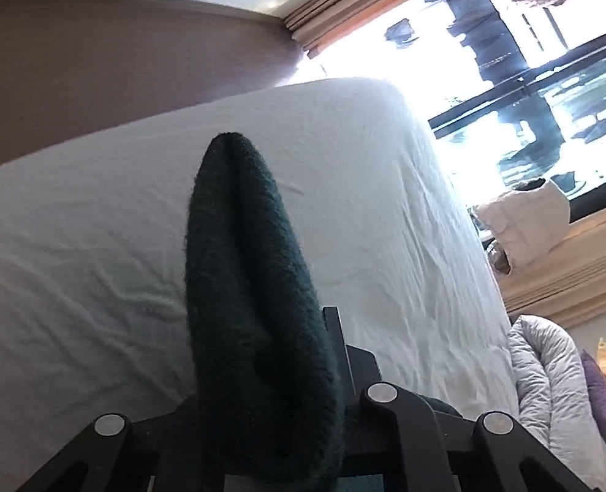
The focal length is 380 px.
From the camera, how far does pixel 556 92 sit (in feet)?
7.114

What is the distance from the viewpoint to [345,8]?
1.855m

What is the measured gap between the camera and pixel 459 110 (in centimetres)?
233.2

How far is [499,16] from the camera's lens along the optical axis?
2.175m

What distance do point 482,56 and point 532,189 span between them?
1.131 m

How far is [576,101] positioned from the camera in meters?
2.140

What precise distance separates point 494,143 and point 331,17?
1510mm

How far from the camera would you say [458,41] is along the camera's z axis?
95.03 inches

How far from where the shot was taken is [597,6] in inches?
69.33

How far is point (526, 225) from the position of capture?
208.9 cm

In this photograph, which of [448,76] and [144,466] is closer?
[144,466]

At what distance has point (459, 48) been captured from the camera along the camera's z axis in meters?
2.436

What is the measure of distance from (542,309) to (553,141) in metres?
1.268

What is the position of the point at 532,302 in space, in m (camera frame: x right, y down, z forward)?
(1.669, 0.435, 2.403)

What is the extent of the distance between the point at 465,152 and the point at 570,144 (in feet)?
2.883

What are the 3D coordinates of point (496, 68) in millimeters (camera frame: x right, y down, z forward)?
(1453, -1310, 2361)

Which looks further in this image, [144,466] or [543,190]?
[543,190]

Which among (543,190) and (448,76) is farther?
(448,76)

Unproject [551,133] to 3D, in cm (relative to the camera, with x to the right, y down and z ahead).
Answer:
(186.2, -81.0, 231.9)

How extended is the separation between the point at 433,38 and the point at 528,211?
1496mm

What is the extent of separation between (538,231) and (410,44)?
1685 millimetres
